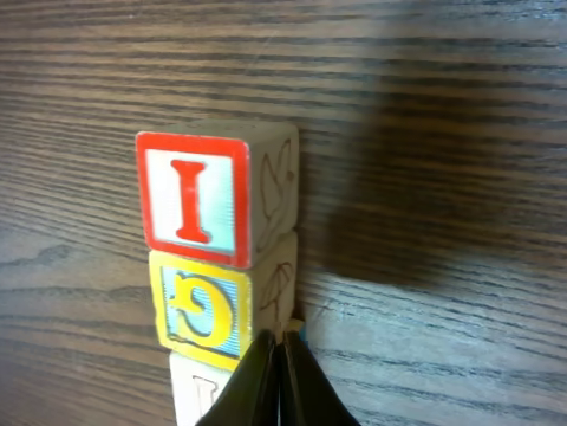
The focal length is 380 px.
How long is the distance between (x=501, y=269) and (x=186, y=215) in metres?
0.078

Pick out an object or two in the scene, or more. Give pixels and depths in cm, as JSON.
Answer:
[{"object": "red-bordered cube", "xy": [193, 197], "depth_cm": 8.6}, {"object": "cream cube", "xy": [197, 397], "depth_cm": 10.6}, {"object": "yellow-faced cube", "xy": [202, 310], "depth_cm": 9.5}]

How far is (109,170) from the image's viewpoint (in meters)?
0.135

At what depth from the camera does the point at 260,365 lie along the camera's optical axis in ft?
0.241

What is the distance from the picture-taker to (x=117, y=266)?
149mm

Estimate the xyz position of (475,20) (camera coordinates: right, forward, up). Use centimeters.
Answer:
(4.1, 8.2, 4.1)

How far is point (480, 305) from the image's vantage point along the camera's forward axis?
3.92 inches

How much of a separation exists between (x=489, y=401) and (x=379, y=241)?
54 mm

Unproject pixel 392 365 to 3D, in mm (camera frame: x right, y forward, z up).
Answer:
(33, 115, -45)

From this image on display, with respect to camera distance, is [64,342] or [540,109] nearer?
[540,109]

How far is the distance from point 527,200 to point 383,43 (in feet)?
0.162

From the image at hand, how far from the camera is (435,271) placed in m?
0.102

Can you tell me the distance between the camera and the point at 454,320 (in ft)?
0.339

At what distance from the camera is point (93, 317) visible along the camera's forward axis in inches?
6.46

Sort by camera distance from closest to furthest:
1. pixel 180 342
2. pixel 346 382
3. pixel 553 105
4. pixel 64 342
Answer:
pixel 553 105
pixel 180 342
pixel 346 382
pixel 64 342

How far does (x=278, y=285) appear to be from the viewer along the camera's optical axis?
104 millimetres
